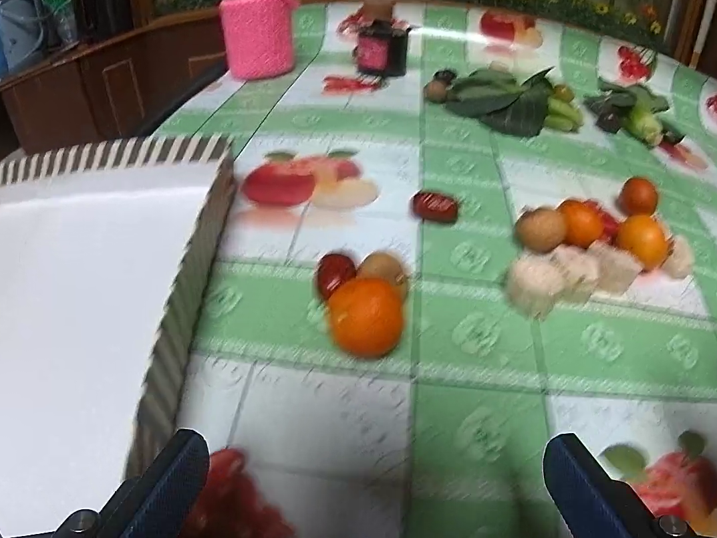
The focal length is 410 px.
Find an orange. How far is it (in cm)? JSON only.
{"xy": [363, 307], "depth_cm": 15.7}
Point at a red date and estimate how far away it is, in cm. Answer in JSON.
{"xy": [430, 204], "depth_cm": 22.5}
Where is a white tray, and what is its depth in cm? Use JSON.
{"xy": [77, 252], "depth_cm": 19.8}
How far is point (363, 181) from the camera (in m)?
0.258
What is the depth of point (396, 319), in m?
0.161
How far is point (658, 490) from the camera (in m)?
0.136
